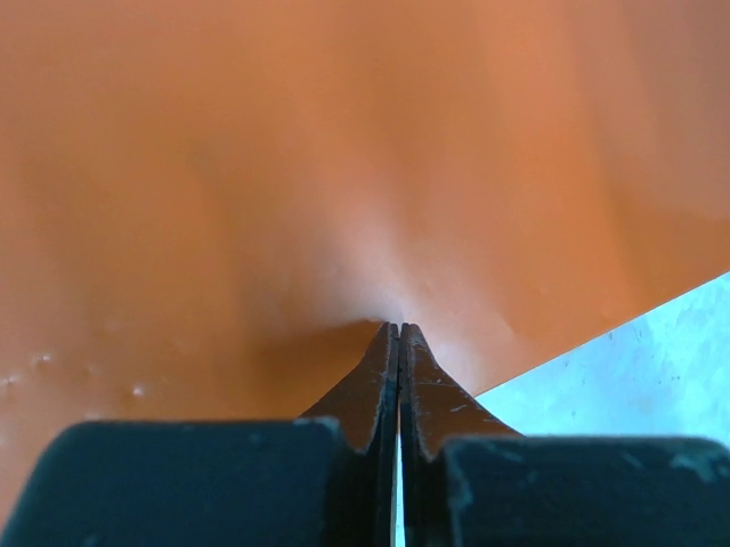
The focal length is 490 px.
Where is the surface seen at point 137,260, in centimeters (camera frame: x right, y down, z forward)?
(-5.9, -0.3, 13.2)

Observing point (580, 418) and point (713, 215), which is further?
point (580, 418)

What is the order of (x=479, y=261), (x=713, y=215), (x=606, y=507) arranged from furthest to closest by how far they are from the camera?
(x=713, y=215) > (x=479, y=261) > (x=606, y=507)

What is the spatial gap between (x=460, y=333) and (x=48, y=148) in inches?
4.96

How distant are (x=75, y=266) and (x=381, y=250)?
3.22 inches

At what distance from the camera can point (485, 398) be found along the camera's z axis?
89mm

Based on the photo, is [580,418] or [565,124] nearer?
[565,124]

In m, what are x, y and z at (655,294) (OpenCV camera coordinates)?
(0.117, 0.008, 0.191)

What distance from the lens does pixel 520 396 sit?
10.01 inches

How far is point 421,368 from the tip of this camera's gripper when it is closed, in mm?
42

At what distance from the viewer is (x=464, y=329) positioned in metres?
0.16

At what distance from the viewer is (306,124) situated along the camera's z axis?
0.15 m

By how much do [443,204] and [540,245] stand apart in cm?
4.1

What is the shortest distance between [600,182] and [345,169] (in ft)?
0.33

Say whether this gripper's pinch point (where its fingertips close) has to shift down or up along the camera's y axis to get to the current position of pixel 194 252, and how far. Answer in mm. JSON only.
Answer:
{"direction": "up", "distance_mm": 25}

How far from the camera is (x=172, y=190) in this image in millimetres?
134

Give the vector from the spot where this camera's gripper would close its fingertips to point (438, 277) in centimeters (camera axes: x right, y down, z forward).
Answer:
(1.3, -1.8, 1.1)

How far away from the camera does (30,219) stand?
0.408 ft

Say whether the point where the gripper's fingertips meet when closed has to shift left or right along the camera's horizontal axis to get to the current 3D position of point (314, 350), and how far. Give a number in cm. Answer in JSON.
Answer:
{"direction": "left", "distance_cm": 2.5}

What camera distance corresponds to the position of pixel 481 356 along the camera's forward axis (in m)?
0.17

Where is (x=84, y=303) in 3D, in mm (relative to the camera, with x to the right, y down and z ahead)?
(-70, 8, 128)

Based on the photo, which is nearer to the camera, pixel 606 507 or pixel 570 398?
pixel 606 507

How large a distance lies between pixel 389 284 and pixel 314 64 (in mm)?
69

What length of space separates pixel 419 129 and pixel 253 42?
55 mm

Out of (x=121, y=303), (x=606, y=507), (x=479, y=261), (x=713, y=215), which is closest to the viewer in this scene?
(x=606, y=507)

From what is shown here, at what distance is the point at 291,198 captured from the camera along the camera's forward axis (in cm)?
14.4

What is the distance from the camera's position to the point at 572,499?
0.120 ft
